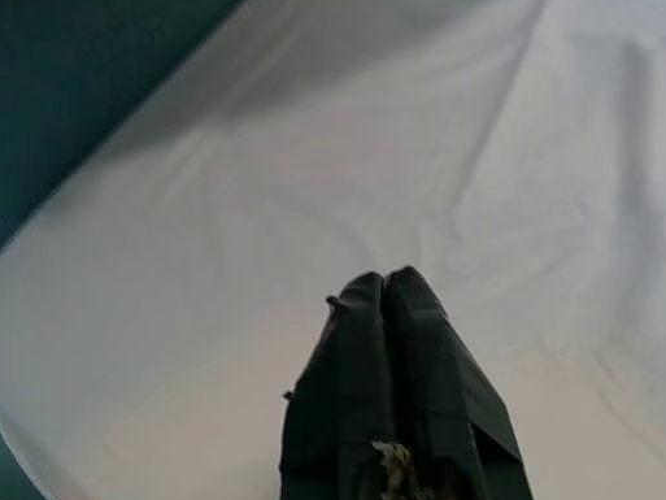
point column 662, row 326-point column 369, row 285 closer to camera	point column 369, row 285
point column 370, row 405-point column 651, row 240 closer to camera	point column 370, row 405
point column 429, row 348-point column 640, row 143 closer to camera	point column 429, row 348
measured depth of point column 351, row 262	0.250 m
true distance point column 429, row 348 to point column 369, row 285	0.020 m
